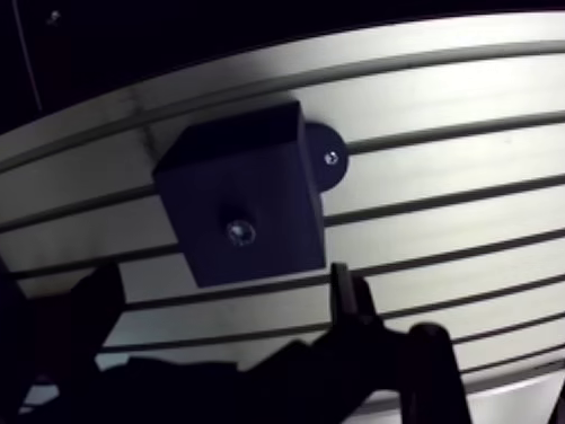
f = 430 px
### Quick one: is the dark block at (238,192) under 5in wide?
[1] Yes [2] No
[1] Yes

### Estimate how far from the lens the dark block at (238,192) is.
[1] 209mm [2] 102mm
[1] 209mm

